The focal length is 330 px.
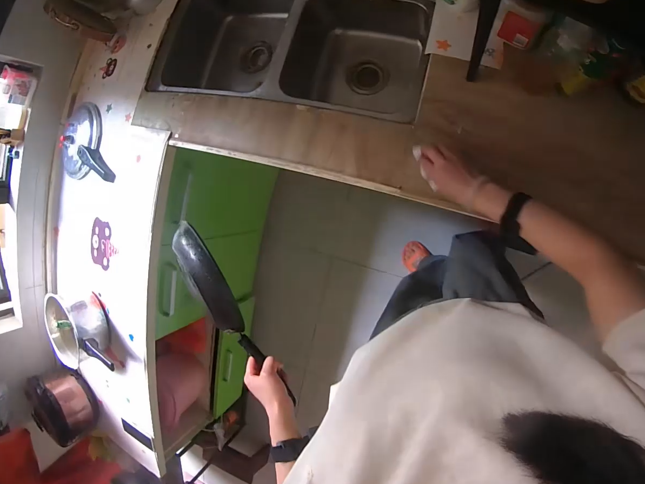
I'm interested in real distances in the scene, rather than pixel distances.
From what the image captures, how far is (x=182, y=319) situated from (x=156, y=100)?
0.657 metres

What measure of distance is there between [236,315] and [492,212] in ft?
1.374

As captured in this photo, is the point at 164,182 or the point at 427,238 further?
the point at 427,238

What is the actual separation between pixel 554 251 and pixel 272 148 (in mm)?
529

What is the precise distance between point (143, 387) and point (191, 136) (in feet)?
2.434

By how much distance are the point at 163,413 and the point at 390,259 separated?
1.076m

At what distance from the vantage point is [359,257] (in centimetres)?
137.3

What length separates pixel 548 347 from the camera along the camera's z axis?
0.686 ft

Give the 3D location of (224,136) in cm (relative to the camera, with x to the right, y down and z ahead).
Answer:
(-21.4, -22.2, 66.8)

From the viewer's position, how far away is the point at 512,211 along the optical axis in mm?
420

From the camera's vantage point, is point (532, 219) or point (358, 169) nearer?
point (532, 219)

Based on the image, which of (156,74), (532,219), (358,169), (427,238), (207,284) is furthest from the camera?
(427,238)

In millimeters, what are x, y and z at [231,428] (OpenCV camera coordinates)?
(-530, 1032, 1602)

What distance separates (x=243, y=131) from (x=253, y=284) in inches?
36.86

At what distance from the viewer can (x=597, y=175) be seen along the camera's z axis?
1.358ft

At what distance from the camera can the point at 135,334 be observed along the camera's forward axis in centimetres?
82.0

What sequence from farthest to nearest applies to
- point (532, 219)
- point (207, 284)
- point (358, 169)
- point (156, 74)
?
point (156, 74) → point (358, 169) → point (207, 284) → point (532, 219)

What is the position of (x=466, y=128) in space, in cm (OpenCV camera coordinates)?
(24.1, -19.4, 50.4)

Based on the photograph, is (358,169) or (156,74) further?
(156,74)

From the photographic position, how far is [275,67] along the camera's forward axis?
0.658 m

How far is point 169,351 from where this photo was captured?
957mm

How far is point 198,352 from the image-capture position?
1.164 m

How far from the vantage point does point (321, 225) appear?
136.3cm
